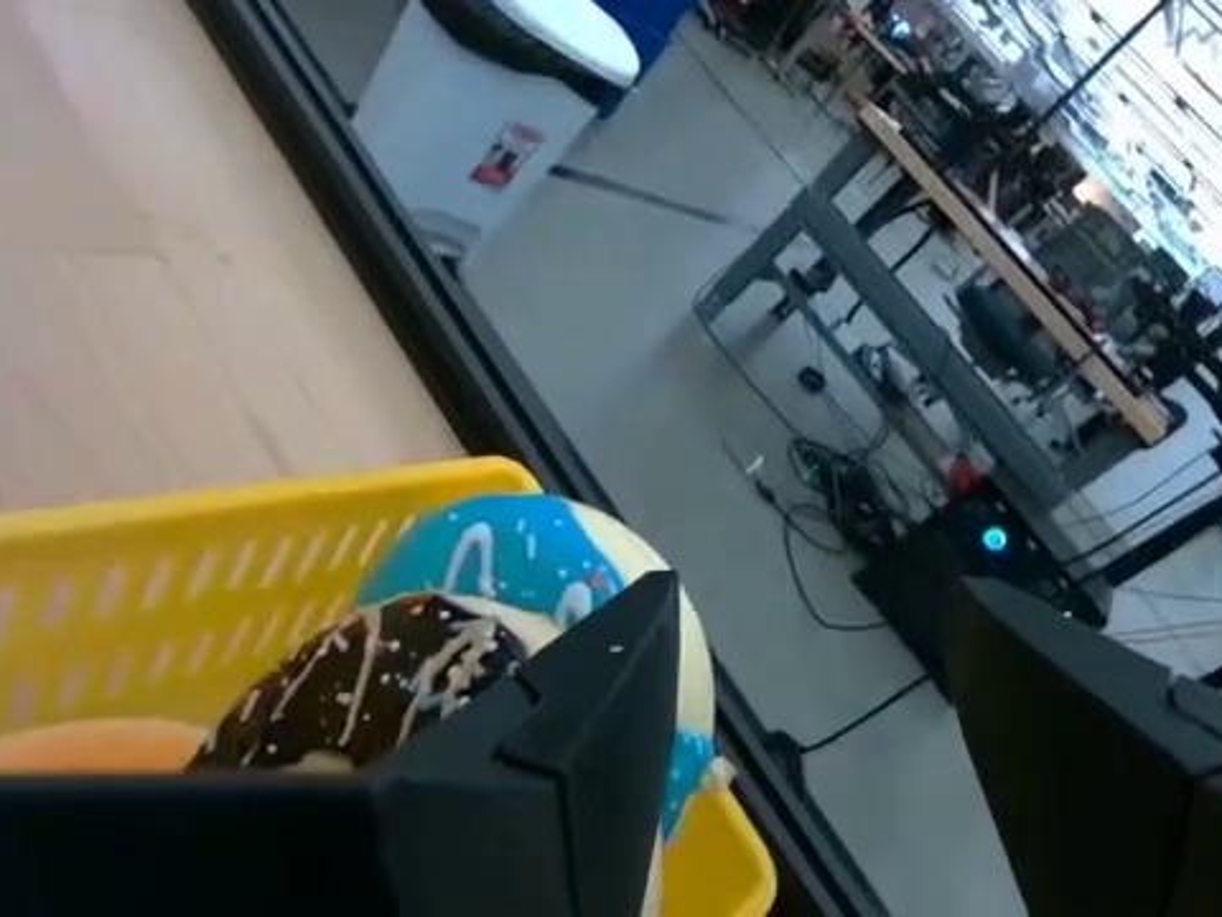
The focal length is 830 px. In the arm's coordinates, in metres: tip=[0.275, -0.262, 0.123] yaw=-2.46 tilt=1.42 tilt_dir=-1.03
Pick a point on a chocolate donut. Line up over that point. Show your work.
Chocolate donut: pixel (360, 676)
Spot straight below the gripper: below the image
Offset right in the image ≈ -0.040 m
Offset up in the image ≈ 0.000 m
Image right, in the arm's axes = (cos(yaw), sin(yaw)) = (cos(-2.46), sin(-2.46)) = (-0.777, -0.630)
Image up, in the arm's axes = (-sin(yaw), cos(yaw)) = (0.630, -0.777)
Move = offset right × image right + offset up × image up = -0.040 × (-0.777, -0.630) + 0.000 × (0.630, -0.777) = (0.031, 0.025) m
Target = tip + move = (0.275, -0.262) + (0.031, 0.025) = (0.306, -0.237) m
Distance to move = √(0.031² + 0.025²) = 0.040 m
Lined up before moving (within 0.02 m)? 0.040 ≥ 0.02, so no
